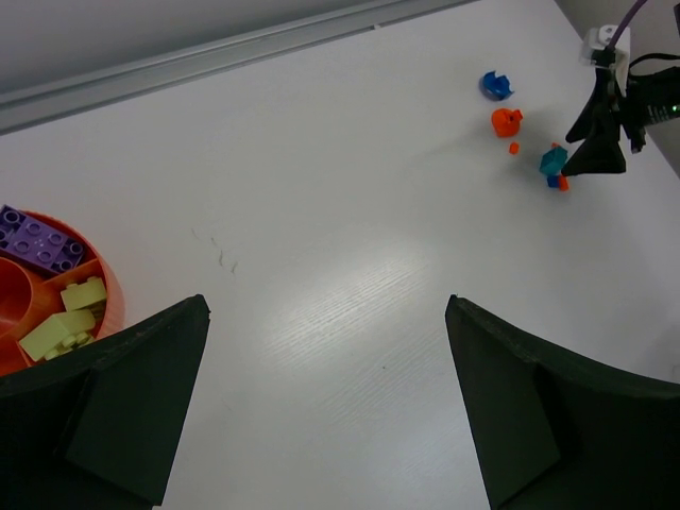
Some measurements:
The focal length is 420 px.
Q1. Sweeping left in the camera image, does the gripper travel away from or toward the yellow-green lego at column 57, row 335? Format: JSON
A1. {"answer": "toward"}

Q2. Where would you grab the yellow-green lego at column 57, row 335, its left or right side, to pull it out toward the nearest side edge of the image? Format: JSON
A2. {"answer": "left"}

